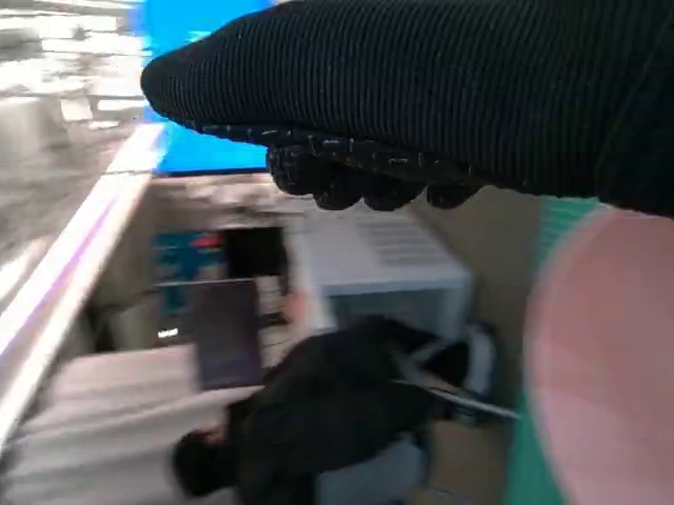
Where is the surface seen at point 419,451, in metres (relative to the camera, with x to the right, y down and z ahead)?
(0.237, 0.569, 1.193)

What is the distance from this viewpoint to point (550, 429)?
23.6 cm

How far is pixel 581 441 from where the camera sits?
23.1 centimetres

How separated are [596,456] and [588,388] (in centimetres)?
3.5

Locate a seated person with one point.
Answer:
(317, 422)

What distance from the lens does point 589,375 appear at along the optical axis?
0.232m

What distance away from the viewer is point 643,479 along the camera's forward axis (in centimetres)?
21.6

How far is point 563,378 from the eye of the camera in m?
0.235

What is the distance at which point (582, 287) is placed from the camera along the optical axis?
0.213 meters

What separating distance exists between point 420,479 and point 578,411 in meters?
1.139

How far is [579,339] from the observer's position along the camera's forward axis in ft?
0.747

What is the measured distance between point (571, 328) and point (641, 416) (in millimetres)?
61

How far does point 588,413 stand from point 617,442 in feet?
0.062

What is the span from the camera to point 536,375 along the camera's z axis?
23.8 centimetres

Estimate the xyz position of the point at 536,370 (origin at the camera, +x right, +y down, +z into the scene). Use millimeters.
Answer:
(113, 68, 238)
